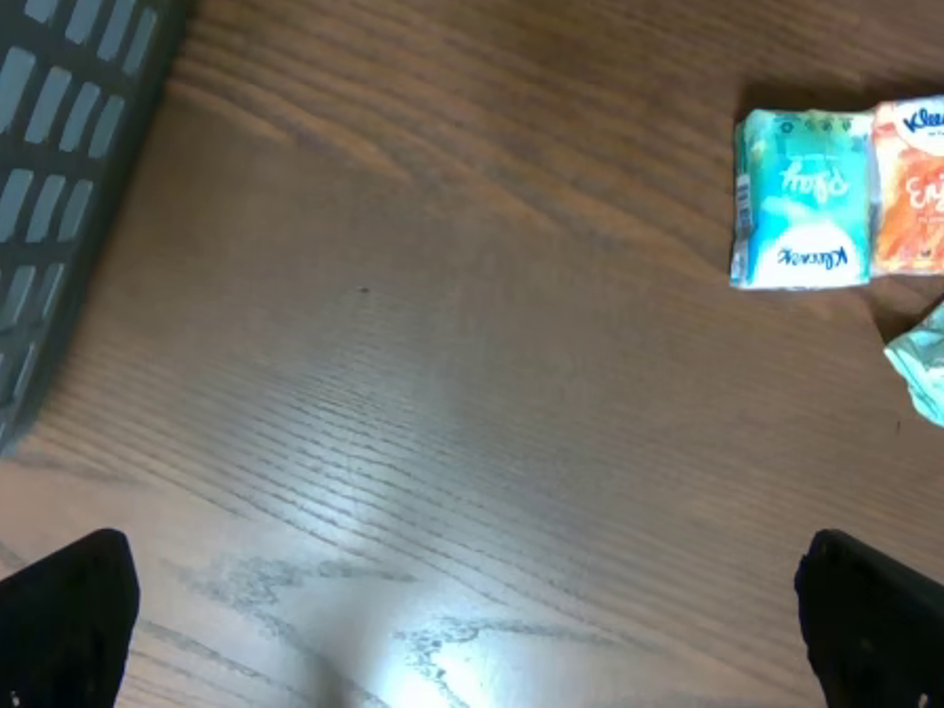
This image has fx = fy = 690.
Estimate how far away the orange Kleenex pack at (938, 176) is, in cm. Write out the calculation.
Actual size ≈ 7.3 cm
Endpoints: (938, 97), (938, 272)
Apparent size = 272 − 97 = 175 px
Distance from the camera = focal length × actual size / apparent size = 690 × 7.3 / 175 = 28.8 cm
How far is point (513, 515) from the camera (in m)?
0.333
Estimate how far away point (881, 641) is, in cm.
7.7
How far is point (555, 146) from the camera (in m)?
0.317
